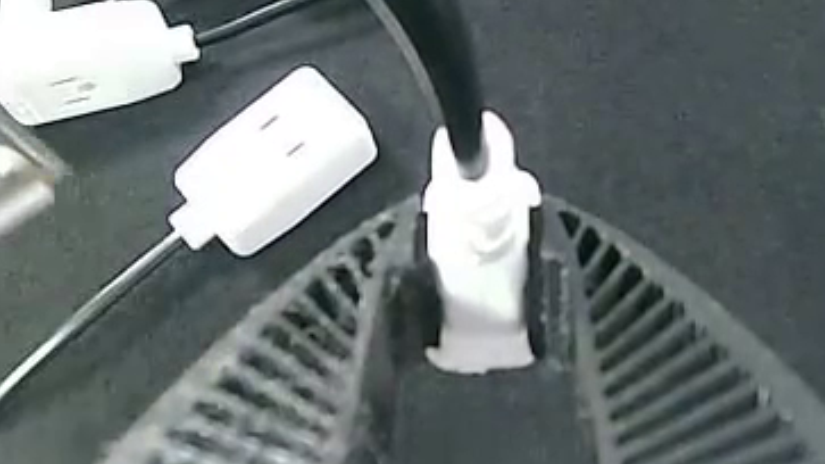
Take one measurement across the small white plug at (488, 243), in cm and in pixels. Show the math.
Real size ≈ 1.2 cm
Edges: (428, 243), (530, 243)
Size in pixels = 530 - 428 = 102 px
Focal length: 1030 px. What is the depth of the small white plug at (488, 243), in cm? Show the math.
Distance = focal length · real size / size in pixels = 1030 · 1.2 / 102 = 12.1 cm
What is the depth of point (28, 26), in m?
0.295
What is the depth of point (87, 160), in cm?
30.3
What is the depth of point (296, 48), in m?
0.319
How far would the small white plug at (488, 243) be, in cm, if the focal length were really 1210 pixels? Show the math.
Distance = focal length · real size / size in pixels = 1210 · 1.2 / 102 = 14.2 cm
